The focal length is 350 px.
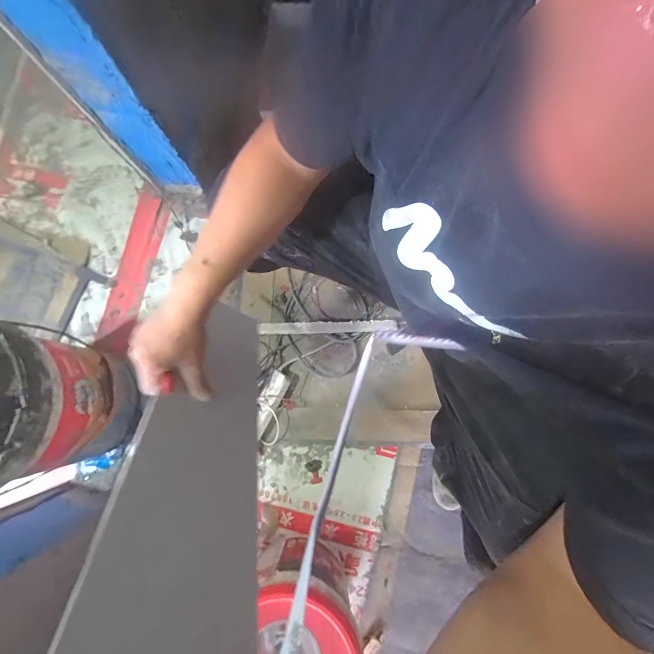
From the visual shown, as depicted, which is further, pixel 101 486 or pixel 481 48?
pixel 101 486

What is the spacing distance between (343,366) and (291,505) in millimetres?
369

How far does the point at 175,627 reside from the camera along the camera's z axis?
30.1 centimetres

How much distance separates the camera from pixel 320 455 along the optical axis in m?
0.877

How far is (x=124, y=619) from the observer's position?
11.94 inches

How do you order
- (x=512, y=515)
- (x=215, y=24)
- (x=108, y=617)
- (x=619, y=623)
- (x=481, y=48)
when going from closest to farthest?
(x=481, y=48), (x=619, y=623), (x=108, y=617), (x=512, y=515), (x=215, y=24)

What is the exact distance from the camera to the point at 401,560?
0.831 meters

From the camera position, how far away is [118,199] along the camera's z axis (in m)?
0.999

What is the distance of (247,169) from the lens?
39.1 cm

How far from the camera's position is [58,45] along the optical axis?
20.64 inches

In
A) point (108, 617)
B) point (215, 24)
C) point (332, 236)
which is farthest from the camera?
point (215, 24)

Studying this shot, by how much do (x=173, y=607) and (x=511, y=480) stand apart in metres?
0.370

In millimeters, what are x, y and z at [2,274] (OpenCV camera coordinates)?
(-918, -148, 982)

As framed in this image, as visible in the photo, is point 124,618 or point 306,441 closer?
point 124,618

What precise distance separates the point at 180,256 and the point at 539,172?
930 millimetres

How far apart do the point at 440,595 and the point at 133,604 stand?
0.777 meters

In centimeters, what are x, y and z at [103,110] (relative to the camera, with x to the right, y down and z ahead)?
(-43.1, -41.7, 66.8)

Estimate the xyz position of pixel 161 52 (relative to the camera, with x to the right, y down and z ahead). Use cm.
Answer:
(-33.2, -55.0, 69.5)

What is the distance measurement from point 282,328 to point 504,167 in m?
0.713

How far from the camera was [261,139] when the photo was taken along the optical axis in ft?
1.310

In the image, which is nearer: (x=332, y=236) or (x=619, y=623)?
(x=619, y=623)

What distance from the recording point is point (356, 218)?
1.777 ft

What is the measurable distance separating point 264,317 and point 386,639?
817mm
